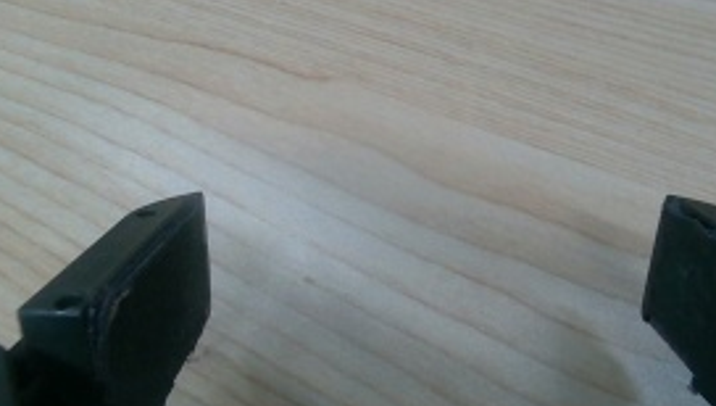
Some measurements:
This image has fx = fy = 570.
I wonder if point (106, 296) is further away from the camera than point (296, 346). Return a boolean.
false

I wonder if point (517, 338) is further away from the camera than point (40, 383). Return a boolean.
true

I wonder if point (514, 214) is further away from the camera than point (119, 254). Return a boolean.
true

